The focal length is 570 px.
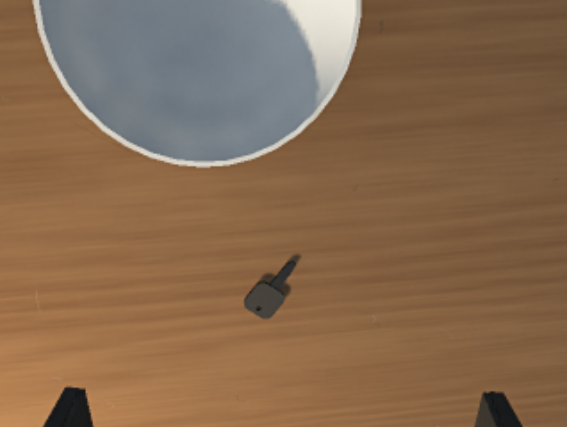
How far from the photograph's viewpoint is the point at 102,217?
38.3 centimetres

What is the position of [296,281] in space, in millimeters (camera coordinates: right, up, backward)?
(9, -50, -418)

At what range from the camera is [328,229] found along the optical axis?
0.41 metres

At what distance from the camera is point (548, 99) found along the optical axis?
39.4 cm

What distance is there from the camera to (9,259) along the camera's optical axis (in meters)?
0.39

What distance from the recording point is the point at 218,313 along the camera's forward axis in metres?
0.42

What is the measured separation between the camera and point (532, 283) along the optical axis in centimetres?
44.2

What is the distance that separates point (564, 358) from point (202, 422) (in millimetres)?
298

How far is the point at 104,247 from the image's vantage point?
0.39 metres

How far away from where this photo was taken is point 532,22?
0.38 metres

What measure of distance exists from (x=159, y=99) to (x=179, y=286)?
0.13 m

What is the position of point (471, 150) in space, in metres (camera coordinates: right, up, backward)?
(0.129, 0.042, -0.400)
